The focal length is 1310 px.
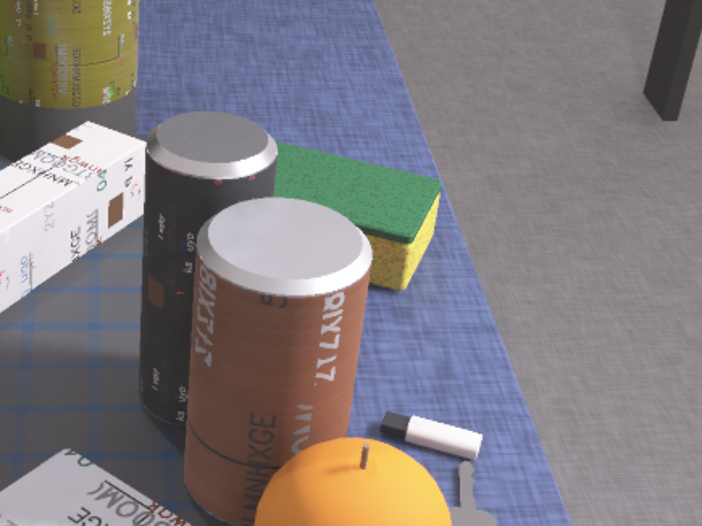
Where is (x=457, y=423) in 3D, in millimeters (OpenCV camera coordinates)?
(49, 74, 604)

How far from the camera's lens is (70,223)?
2.170ft

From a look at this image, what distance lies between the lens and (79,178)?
66.1 centimetres

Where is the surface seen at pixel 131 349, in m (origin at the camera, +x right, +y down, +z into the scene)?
(-0.104, 0.041, 0.621)

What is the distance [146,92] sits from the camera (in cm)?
86.0

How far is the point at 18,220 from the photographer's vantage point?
62.1 centimetres

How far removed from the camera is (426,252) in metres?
0.728

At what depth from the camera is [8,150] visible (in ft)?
2.487

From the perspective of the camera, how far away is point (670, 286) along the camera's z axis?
2514mm

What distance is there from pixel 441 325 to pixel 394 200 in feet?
0.242

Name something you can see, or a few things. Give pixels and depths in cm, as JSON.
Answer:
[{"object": "key", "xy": [470, 520], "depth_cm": 54.6}, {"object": "plug", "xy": [433, 434], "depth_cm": 58.2}]

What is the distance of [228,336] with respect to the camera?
0.479 m
